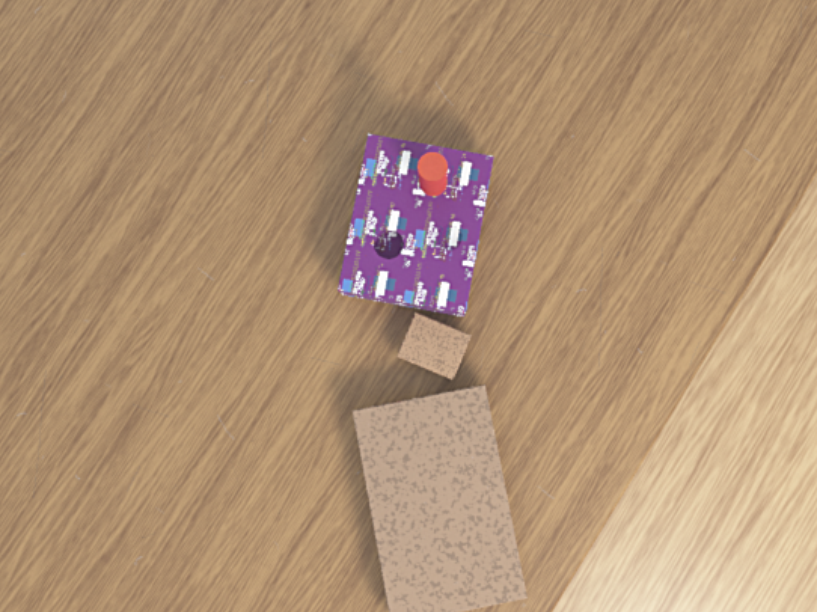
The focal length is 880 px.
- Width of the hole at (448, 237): 21 mm
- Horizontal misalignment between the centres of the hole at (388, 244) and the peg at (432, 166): 62 mm
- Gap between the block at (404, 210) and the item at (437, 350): 5 mm
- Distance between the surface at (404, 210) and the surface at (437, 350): 117 mm
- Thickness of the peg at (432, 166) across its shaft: 22 mm
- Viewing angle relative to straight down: 5 deg
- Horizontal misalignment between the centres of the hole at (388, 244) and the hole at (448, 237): 49 mm
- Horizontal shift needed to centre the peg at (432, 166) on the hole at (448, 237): 47 mm
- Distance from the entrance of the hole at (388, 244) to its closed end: 13 mm
